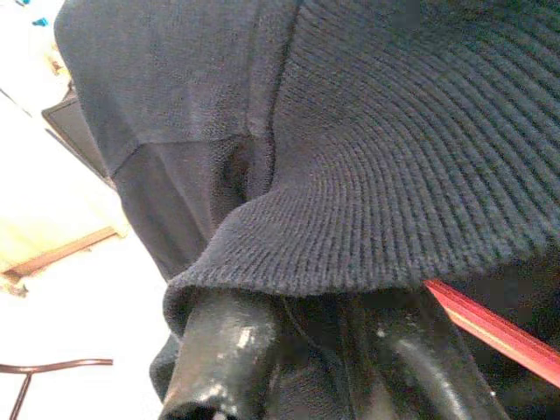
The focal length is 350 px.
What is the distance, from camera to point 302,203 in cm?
6.3

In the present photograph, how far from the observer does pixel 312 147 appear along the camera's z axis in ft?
0.244

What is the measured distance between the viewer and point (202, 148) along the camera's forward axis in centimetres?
10.7

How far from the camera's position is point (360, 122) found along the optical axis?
0.207 feet

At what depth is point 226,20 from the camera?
0.081m

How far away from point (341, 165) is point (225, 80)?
0.040 meters

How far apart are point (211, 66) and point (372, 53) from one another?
0.045 metres

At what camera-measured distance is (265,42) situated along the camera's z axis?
0.072 meters

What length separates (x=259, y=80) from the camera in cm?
7.7

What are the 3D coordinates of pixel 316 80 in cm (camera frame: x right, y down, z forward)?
(0.7, -2.5, 6.7)

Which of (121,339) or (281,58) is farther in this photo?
(121,339)

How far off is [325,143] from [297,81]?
0.013 meters

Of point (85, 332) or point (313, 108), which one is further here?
point (85, 332)

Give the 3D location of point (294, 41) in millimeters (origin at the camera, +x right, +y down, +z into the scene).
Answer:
(3, -33, 67)

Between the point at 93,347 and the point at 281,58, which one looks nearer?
the point at 281,58

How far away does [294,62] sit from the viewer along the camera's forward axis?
2.69 inches
